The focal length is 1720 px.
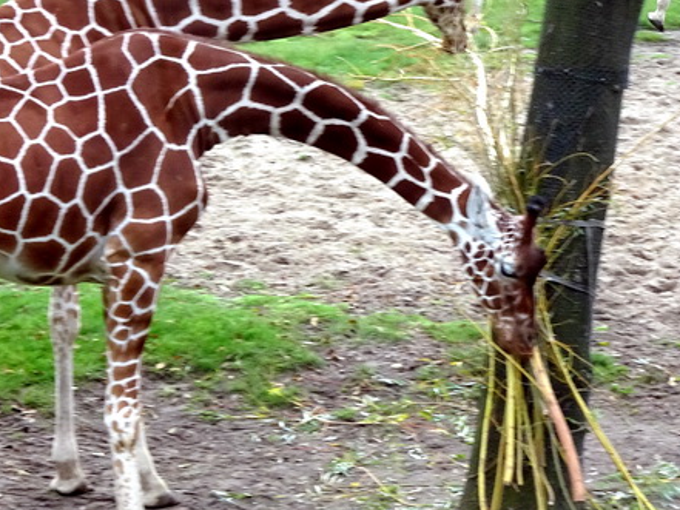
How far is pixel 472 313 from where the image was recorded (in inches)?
362

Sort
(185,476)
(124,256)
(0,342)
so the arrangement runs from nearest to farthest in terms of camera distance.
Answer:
(124,256) → (185,476) → (0,342)

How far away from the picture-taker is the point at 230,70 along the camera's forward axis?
635 centimetres

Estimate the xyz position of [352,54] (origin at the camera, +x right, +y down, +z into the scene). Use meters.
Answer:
(0.10, -1.62, 13.84)

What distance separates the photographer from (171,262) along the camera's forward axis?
1000 cm

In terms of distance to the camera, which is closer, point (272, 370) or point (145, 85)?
point (145, 85)

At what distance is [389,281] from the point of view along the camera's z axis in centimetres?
966

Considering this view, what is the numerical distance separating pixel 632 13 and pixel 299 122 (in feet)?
4.32

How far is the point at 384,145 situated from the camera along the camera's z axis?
638cm

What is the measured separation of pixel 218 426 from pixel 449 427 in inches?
42.2

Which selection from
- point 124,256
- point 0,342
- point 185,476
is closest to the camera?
point 124,256

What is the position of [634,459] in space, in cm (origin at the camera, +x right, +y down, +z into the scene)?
(128, 89, 746)

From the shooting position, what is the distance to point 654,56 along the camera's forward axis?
13652 millimetres

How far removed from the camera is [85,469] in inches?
299

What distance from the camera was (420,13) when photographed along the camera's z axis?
856cm

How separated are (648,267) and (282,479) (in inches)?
129

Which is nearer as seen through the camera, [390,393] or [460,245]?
[460,245]

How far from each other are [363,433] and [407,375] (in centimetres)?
67

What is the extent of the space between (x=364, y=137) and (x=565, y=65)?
810 millimetres

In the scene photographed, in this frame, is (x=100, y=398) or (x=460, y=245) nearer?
(x=460, y=245)

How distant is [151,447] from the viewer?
25.5 feet

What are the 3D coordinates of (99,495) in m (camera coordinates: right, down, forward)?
(-1.00, 1.00, 7.28)

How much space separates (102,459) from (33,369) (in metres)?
1.03
